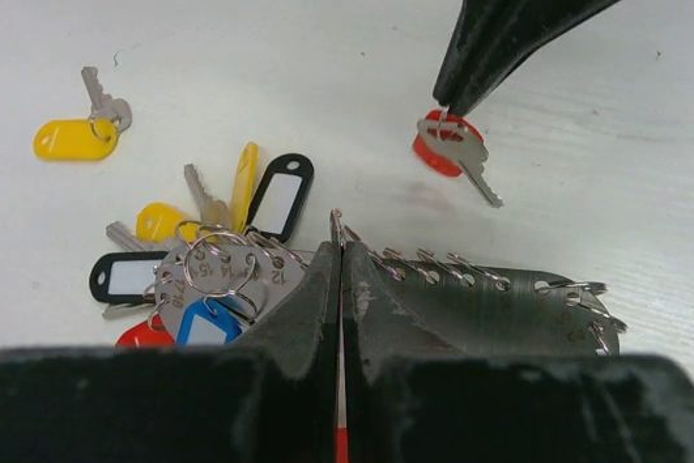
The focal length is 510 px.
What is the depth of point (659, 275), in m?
0.18
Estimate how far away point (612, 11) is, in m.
0.23
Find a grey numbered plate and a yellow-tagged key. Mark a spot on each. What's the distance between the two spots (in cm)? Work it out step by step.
Grey numbered plate: pixel (271, 284), depth ≈ 16.6 cm
Yellow-tagged key: pixel (62, 140), depth ≈ 25.4 cm
Difference across the image ≈ 13.1 cm
Depth difference = 25.4 - 16.6 = 8.8 cm
Straight-line distance = √(difference across the image² + depth difference²) = √(13.1² + 8.8²) = 15.8 cm
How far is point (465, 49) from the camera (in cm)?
12.5
